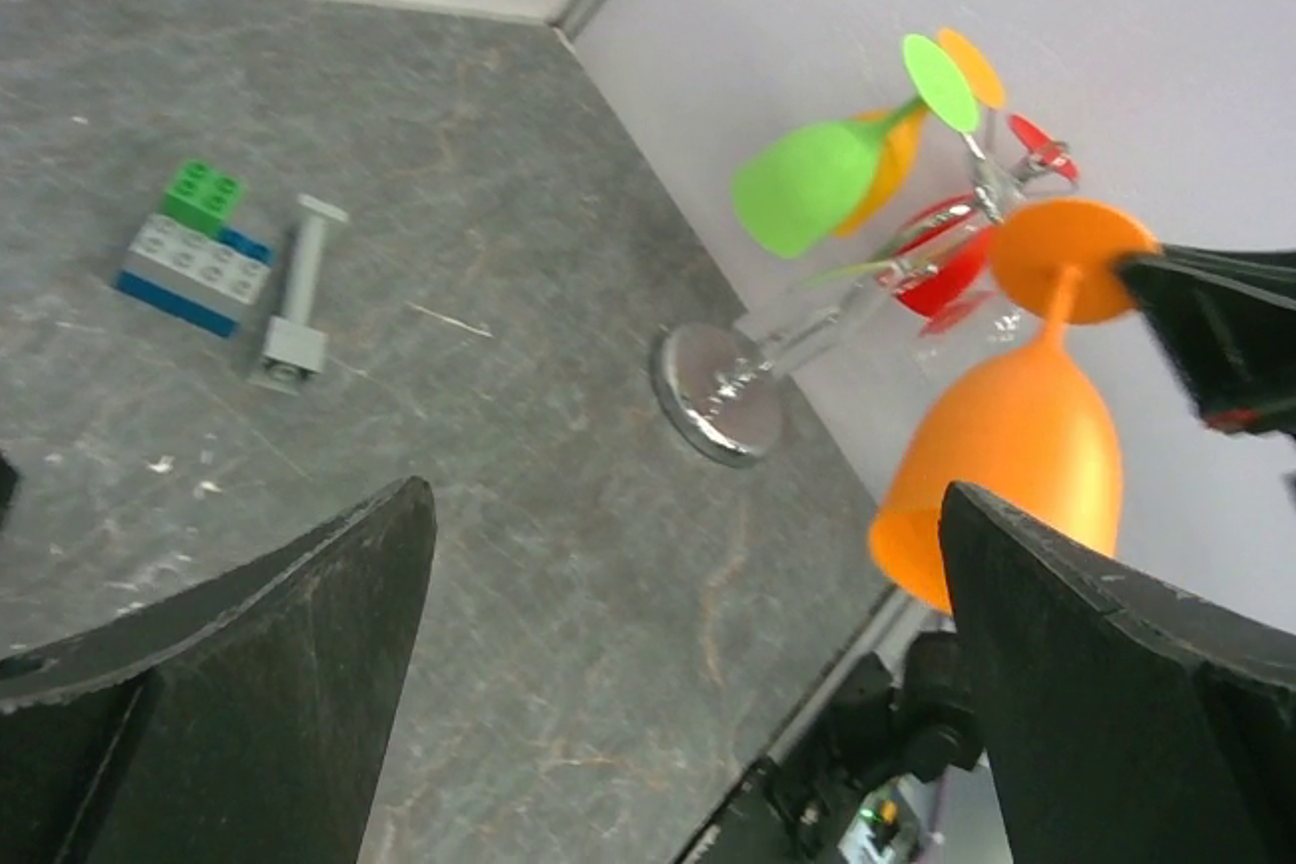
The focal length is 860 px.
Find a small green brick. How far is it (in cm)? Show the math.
Pixel: (204, 196)
Edge pixels: (186, 226), (216, 170)
Apparent span = √((216 - 186)² + (226 - 170)²) = 64 px
Real span ≈ 3.7 cm
Distance = focal length · real span / apparent span = 860 · 3.7 / 64 = 49.7 cm
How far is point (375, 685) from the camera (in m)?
0.12
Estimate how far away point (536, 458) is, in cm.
62.4
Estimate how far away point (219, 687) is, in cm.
8.0
